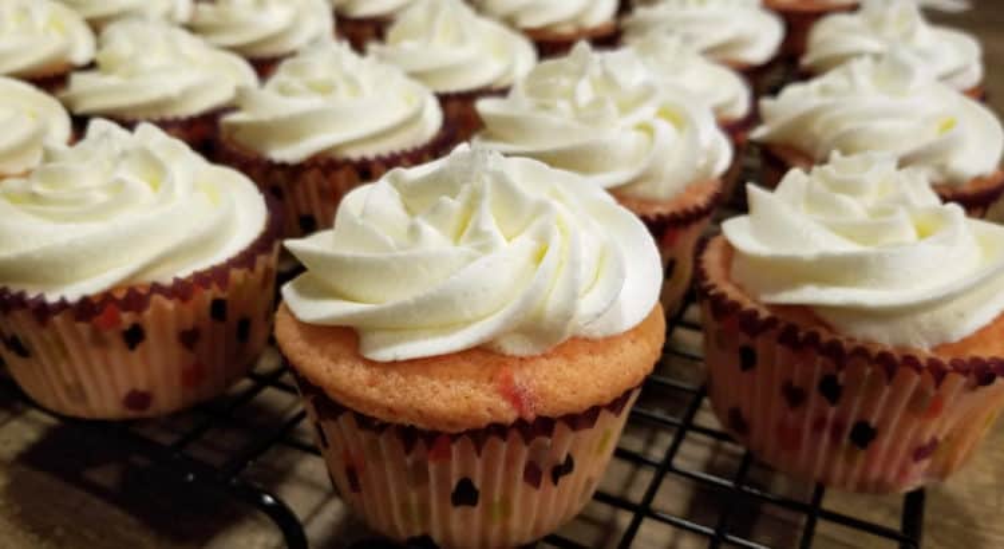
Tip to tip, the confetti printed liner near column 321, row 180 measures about 6.1 cm.
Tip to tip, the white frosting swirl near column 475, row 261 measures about 7.2 cm.
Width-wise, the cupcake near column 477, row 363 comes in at 6.8 cm.
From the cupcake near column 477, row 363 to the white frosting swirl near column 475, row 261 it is 1.9 cm.
